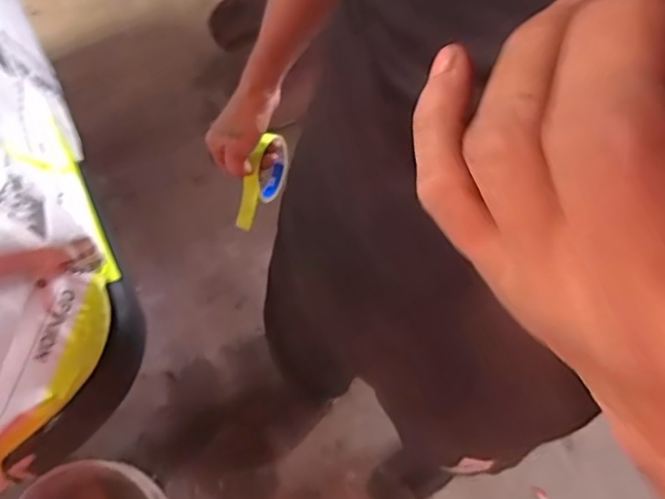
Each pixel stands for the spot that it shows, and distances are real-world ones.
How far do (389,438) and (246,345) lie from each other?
0.38 metres

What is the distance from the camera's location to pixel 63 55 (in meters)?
1.73

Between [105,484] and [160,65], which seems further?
[160,65]

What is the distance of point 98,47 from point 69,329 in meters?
1.43

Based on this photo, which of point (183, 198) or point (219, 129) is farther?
point (183, 198)

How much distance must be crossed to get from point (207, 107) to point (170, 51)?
343mm

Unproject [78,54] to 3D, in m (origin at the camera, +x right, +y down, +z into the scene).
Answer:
(-0.852, -0.651, 1.749)

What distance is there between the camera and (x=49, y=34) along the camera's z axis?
174.2cm

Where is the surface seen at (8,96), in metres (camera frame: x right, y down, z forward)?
(-0.481, -0.224, 0.768)

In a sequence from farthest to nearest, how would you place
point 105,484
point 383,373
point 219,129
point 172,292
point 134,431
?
point 172,292
point 134,431
point 105,484
point 383,373
point 219,129

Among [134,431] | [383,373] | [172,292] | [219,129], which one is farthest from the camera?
[172,292]

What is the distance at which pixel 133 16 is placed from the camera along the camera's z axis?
5.963 ft

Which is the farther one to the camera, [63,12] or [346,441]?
[63,12]

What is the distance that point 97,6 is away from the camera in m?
1.81

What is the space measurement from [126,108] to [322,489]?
1.26 meters

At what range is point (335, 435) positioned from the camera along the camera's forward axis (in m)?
1.36

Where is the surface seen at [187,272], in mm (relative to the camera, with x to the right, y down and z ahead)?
(-386, 58, 1467)

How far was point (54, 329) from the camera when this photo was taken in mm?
652

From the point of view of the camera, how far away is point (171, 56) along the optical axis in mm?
1809

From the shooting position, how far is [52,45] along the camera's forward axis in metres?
1.72

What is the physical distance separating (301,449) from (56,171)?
87.6 centimetres

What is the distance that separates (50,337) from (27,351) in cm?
2.9

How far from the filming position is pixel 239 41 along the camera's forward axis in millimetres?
1580
